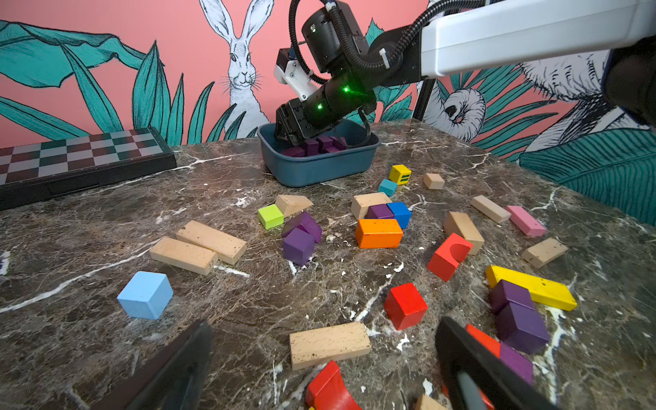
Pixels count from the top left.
Estimate the sideways and vertical offset of the red arch from the gripper's line of sight. Give it in mm. A rough figure will do.
6mm right, then 115mm down
Robot self-check: advance 140mm in gripper direction; still short of the wooden block? Write 1 for yes and 0 for no.
0
What planar nudge makes the fingers point straight at the wooden block in mm? A rough figure will do.
5mm right, then 120mm down
how far forward along the tool axis is the red arch relative to the finger tips
Give it in mm. A rough figure will do.
35mm
